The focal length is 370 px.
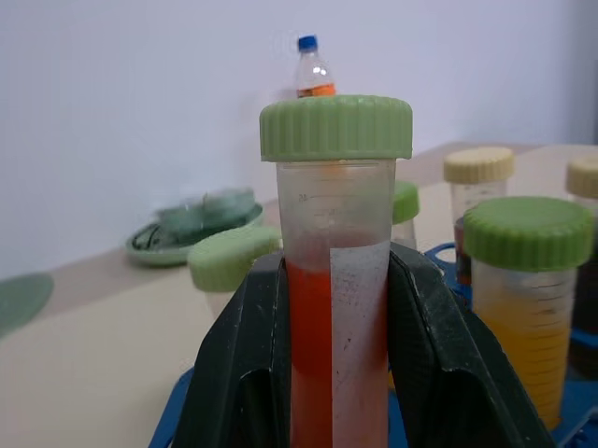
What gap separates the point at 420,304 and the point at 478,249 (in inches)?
2.08

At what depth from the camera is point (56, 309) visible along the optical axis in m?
0.406

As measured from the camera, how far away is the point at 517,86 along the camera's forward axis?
0.860m

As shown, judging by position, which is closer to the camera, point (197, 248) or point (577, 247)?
point (577, 247)

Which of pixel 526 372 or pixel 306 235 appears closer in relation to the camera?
pixel 306 235

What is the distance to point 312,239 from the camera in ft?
0.255

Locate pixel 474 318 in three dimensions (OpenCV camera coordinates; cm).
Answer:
(3.1, 1.7, 6.5)

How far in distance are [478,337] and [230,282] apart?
0.084 metres

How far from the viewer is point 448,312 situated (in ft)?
0.215

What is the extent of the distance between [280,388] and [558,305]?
91mm

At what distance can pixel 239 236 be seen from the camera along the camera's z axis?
0.446 feet

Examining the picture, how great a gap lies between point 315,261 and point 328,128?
0.027m

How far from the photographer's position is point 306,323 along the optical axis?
82mm

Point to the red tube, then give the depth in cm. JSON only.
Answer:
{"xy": [334, 309], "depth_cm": 7.8}

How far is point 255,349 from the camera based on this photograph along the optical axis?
2.39 inches

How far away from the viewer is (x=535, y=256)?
0.323 feet

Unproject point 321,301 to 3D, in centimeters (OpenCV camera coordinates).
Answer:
(0.5, 1.6, 7.8)
